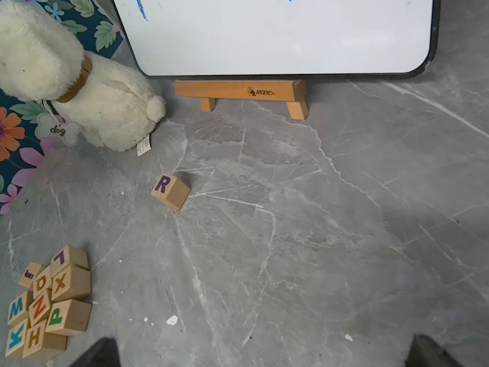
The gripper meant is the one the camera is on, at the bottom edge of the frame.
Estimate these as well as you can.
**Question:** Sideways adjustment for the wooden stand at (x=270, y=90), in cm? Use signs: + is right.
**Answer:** 1.6

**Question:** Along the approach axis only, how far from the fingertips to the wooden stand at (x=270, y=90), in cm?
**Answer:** 28.9

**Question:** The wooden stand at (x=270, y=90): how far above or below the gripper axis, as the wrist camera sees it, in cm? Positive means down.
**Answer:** -1.2

